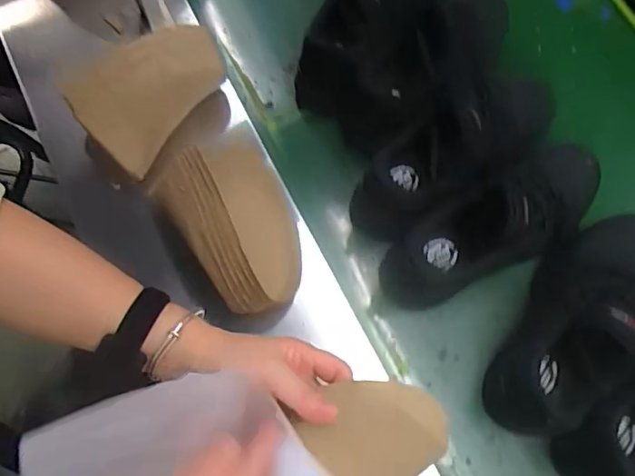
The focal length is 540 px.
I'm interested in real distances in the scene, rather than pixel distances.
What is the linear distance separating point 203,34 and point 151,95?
8.7cm

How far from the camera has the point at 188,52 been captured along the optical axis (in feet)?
1.871

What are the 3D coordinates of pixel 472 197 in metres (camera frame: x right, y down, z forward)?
(0.159, -0.042, 0.558)

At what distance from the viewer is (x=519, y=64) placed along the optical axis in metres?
0.754

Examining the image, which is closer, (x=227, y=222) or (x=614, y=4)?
(x=227, y=222)

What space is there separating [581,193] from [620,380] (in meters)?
0.233

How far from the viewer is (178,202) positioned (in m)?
0.557

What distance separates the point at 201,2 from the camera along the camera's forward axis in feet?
2.661

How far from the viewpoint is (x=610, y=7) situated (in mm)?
799

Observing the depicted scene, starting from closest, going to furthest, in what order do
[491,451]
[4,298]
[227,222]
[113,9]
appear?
[4,298], [227,222], [491,451], [113,9]

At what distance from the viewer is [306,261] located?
0.635m

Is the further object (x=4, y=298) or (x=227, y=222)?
(x=227, y=222)

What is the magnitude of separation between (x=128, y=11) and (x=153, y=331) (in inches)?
21.05

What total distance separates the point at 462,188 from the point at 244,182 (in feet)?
0.840

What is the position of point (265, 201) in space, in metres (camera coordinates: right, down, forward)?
(-0.063, -0.044, 0.654)

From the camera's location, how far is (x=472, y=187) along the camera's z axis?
1.844 ft

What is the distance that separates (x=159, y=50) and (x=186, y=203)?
16.2 centimetres

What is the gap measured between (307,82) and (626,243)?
1.391 ft

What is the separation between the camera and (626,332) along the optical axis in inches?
20.00

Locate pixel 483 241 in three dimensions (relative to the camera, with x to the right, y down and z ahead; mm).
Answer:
(174, 3, 569)

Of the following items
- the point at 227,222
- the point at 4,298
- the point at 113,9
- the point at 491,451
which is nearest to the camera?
the point at 4,298

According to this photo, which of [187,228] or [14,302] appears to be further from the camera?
[187,228]

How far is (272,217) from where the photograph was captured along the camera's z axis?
647 mm
